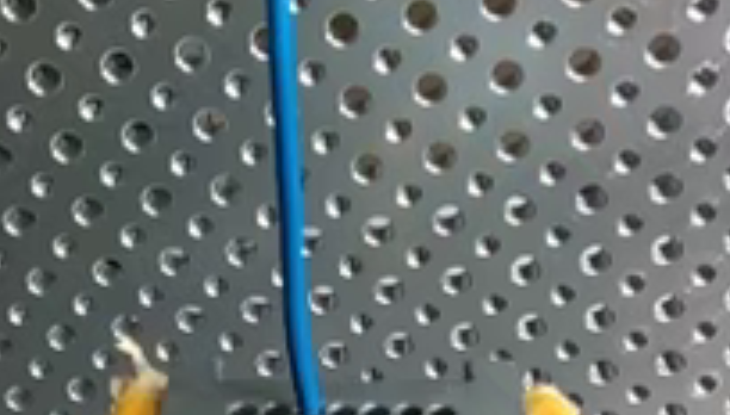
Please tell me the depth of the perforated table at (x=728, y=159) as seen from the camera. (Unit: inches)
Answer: About 11.7 inches.
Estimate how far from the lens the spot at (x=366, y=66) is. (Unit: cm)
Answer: About 28.4 centimetres.
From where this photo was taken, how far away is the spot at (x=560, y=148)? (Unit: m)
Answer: About 0.296 metres.
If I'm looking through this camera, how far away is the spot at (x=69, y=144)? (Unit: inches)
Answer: About 11.7 inches.
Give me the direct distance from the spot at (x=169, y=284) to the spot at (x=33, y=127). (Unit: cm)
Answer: About 6.0 centimetres.
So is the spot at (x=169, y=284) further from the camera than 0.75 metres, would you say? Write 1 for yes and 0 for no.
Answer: 0
